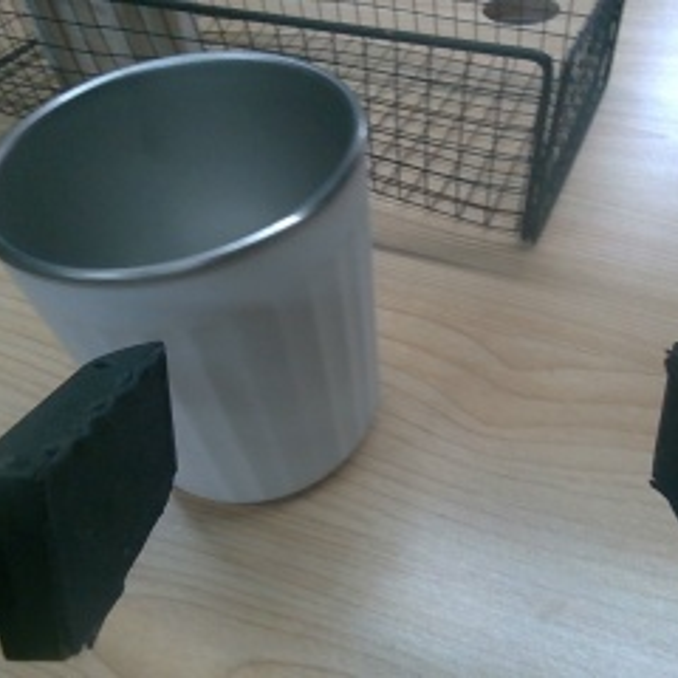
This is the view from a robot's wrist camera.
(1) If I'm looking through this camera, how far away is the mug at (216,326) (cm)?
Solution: About 12.2 centimeters
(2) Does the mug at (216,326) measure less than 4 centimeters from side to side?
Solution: No
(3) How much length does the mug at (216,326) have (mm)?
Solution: About 119 millimeters
